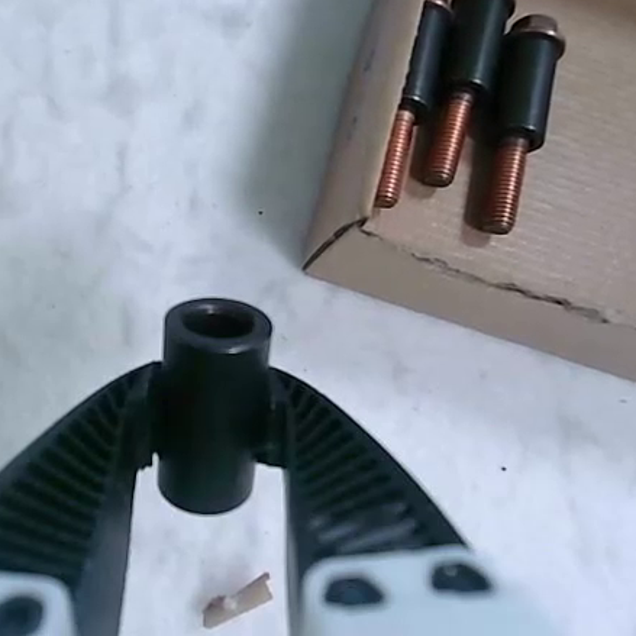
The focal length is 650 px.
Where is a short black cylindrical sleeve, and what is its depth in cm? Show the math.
Position in the image: (213, 448)
Edges: (209, 513), (214, 299)
Apparent span = √((214 - 209)² + (513 - 299)²) = 214 px
True span ≈ 4.2 cm
Depth = focal length · true span / apparent span = 650 · 4.2 / 214 = 12.8 cm
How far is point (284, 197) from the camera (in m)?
0.206
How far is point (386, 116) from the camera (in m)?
0.163
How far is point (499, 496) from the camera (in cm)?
19.3
